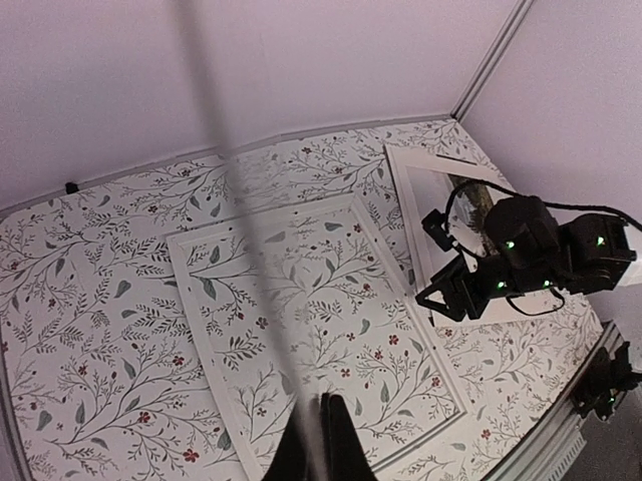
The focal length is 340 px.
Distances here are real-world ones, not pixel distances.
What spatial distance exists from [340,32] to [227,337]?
1.734ft

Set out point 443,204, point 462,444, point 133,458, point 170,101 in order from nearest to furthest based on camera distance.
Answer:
point 133,458
point 462,444
point 170,101
point 443,204

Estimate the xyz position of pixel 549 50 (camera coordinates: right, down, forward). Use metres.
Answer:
(0.559, -0.447, 0.612)

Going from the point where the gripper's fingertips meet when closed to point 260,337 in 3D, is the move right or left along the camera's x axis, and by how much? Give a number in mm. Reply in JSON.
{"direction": "left", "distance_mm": 79}

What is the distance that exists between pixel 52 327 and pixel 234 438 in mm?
298

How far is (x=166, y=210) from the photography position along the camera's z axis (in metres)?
0.52

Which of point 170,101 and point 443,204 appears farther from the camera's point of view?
point 443,204

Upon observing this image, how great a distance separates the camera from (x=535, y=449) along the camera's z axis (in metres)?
0.43

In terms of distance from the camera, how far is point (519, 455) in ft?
1.38

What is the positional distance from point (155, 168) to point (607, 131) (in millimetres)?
943

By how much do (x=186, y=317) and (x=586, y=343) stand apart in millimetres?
808

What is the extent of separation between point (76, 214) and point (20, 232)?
0.11 metres

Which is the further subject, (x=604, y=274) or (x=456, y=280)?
(x=456, y=280)

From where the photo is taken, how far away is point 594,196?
2.044 feet

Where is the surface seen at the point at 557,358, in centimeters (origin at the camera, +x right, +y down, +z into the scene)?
(48.1, 24.6, 54.1)

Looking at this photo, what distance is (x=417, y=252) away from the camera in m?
0.59

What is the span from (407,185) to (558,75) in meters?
0.48

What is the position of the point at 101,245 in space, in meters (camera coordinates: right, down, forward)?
(-0.333, 0.015, 0.456)

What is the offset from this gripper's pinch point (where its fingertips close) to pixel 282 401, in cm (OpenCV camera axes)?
(-4.7, 16.5, 31.6)

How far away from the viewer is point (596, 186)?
2.009 feet

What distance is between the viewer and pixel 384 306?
52.1 cm

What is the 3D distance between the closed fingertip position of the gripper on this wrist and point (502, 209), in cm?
32.6

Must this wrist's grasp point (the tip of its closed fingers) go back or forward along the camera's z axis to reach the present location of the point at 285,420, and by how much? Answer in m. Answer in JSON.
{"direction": "forward", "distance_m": 0.303}

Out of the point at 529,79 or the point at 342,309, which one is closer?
the point at 342,309

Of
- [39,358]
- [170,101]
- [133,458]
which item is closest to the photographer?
[133,458]

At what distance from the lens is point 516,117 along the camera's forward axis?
76.3 centimetres

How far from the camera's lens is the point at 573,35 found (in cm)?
54.0
